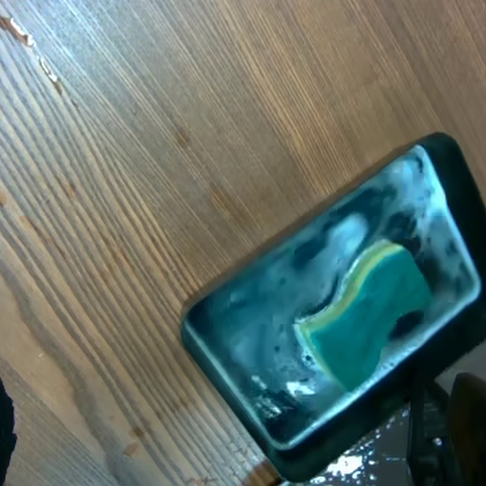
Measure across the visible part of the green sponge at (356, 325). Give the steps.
Actual span ≈ 12.0 cm
Opposite edges: (320, 365), (414, 261)
Span in pixels = √((414 − 320)² + (365 − 261)²) = 140 px
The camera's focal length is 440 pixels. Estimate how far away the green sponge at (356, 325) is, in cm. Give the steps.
Depth = focal length × actual span ÷ span in pixels = 440 × 12.0 ÷ 140 = 37.7 cm
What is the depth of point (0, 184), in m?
0.30
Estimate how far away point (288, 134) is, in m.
0.35
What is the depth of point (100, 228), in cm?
32.5
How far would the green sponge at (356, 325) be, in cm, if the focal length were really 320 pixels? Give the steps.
Depth = focal length × actual span ÷ span in pixels = 320 × 12.0 ÷ 140 = 27.4 cm
